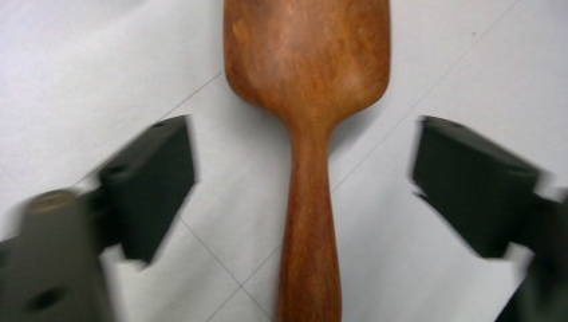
What is the distance between the point at column 351, row 126 and the wooden brush at column 308, row 101, measured point to point? Reply in plain English.
Measured in 3D, the distance from the point at column 351, row 126 to the wooden brush at column 308, row 101 is 4.6 cm.
Estimate depth: the point at column 399, row 218. Reply in plain English.
The point at column 399, row 218 lies at roughly 16.1 cm from the camera.
I'd like to know which is nearer the camera: the wooden brush at column 308, row 101 or the point at column 111, row 187. Reply in plain English.
Between the point at column 111, row 187 and the wooden brush at column 308, row 101, the nearer to the camera turns out to be the point at column 111, row 187.
Let me know whether the point at column 109, row 15 is farther from the camera than 27 cm.
no
The point at column 42, row 185 — depth? Reply in plain English.
Seen from the camera, the point at column 42, row 185 lies at a depth of 14.3 cm.
Give the 3D distance separating the point at column 111, row 187 and the point at column 561, row 188. Reply in plain English.
distance from the point at column 111, row 187 to the point at column 561, row 188 is roughly 23.8 cm
Distance of the point at column 524, row 120 from the lens? Reply in plain English.
From the lens, the point at column 524, row 120 is about 18.6 cm away.
